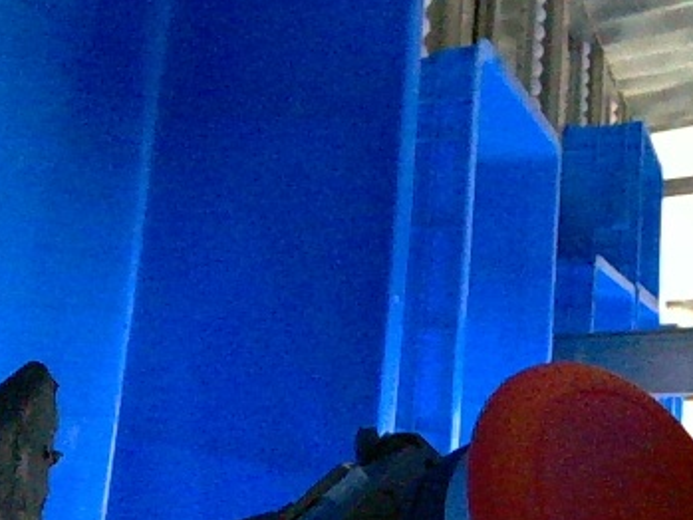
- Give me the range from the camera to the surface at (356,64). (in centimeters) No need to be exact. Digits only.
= 44
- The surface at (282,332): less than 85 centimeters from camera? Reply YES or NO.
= YES
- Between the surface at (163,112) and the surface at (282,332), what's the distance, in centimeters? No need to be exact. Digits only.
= 16
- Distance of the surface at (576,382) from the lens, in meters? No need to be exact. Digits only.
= 0.12
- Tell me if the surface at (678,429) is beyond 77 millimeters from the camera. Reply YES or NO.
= YES
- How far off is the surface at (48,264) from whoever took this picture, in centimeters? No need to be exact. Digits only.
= 40
